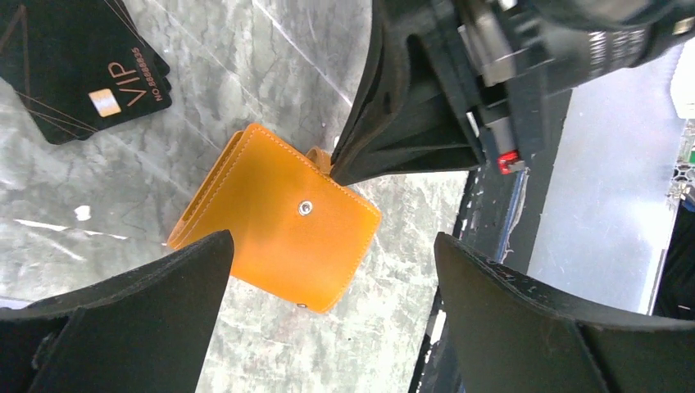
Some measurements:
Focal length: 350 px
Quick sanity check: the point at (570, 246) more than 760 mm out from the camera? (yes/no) no
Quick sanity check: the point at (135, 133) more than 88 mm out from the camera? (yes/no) yes
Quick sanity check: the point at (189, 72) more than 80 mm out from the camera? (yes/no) yes
